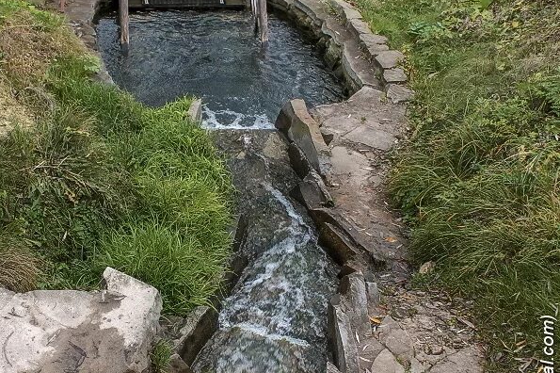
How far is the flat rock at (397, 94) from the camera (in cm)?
638.7
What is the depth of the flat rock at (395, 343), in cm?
380.1
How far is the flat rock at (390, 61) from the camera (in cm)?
696.5
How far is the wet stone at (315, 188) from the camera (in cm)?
523.0
